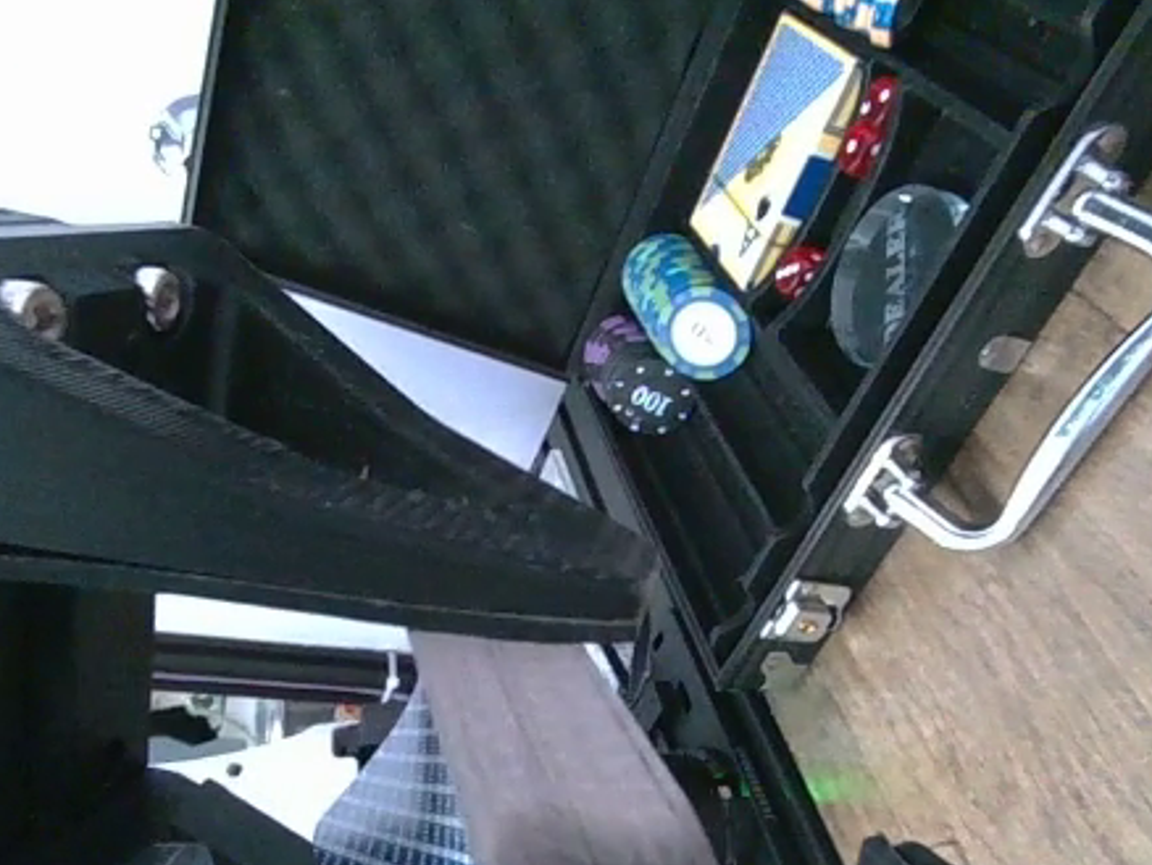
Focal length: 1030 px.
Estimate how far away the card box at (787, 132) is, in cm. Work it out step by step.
Real size ≈ 9.1 cm
Opposite edges: (726, 271), (828, 41)
Size in the image = √((828 − 726)² + (271 − 41)²) = 252 px
Depth = focal length × real size ÷ size in the image = 1030 × 9.1 ÷ 252 = 37.2 cm
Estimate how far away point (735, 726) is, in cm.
40.8
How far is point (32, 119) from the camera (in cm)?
47.9
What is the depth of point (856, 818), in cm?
34.5
